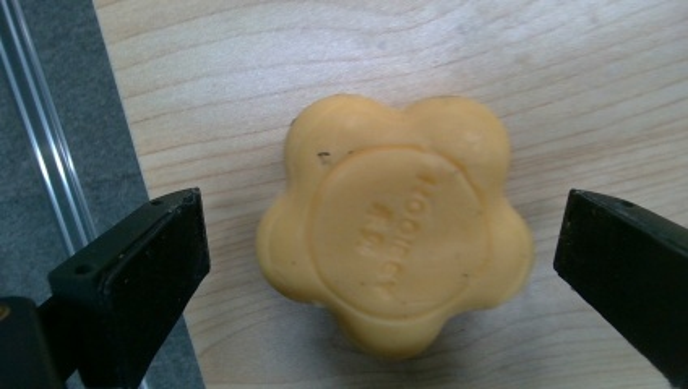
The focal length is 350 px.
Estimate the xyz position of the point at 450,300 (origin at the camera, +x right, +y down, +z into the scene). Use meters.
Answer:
(0.023, 0.023, 0.076)

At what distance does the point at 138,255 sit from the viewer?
0.06 meters

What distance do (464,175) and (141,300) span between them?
0.218 ft

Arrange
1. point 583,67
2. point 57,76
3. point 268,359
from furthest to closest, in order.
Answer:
point 57,76 → point 268,359 → point 583,67

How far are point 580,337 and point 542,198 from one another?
4.7 cm

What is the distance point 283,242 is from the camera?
0.08 metres

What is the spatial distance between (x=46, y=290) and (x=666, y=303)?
119.0cm

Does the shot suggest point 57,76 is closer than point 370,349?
No

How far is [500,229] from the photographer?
0.07 meters

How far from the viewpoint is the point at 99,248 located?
62mm

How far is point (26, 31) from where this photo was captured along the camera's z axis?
0.79 metres

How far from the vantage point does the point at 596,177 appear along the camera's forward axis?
0.10 metres

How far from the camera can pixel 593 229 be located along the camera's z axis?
0.08 meters

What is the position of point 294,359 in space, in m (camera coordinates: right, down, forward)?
(-0.017, 0.055, 0.118)

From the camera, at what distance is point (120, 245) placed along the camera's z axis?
63mm

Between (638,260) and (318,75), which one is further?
(318,75)

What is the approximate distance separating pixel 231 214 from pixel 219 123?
0.03m
